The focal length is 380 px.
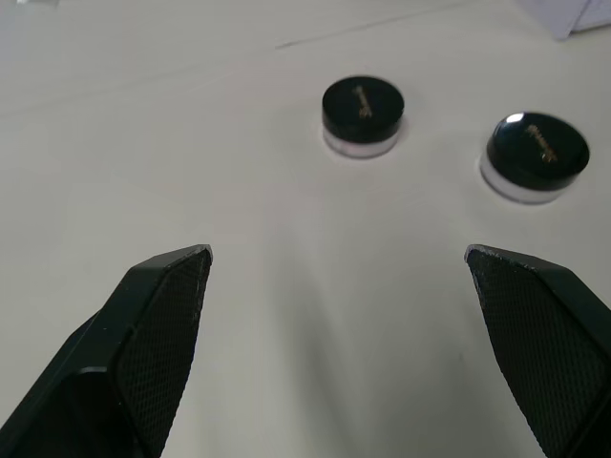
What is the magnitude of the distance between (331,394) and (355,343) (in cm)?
2.6

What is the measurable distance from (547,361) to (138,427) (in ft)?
0.239

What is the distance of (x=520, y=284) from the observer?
77 millimetres

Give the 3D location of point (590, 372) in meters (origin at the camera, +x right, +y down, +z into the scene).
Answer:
(0.046, 0.023, 0.059)

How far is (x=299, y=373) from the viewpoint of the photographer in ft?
0.578

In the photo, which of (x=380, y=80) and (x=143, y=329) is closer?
(x=143, y=329)

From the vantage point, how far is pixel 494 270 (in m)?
0.089

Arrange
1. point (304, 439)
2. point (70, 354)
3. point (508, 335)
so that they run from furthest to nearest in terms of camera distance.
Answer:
point (304, 439) > point (508, 335) > point (70, 354)

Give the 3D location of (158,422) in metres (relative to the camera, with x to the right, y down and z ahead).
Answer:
(-0.027, 0.035, 0.067)

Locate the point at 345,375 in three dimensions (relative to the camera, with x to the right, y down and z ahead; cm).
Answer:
(1.8, 6.9, 17.4)

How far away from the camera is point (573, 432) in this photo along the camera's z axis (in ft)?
0.201

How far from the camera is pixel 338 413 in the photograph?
0.541 ft

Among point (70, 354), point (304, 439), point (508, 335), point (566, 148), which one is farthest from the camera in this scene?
point (566, 148)

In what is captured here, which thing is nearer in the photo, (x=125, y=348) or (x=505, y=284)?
(x=125, y=348)

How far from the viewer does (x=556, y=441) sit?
2.58 inches

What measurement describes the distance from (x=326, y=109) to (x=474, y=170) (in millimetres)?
100

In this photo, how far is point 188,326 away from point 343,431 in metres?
0.111

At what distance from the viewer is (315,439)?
16.0 cm

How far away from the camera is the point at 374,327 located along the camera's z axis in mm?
183

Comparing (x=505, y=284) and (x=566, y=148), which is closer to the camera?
(x=505, y=284)

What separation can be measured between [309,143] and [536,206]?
14.5cm

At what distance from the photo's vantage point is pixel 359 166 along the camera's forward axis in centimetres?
24.4

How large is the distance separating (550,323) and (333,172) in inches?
7.29
